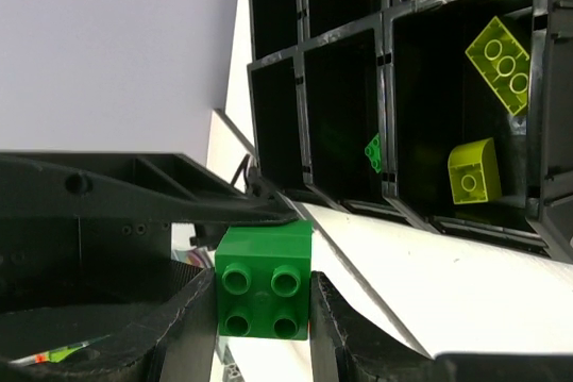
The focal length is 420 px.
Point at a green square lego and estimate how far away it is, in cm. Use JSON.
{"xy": [263, 263], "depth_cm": 14.4}
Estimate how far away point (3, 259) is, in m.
0.155
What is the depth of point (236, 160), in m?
0.779
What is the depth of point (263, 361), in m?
0.847
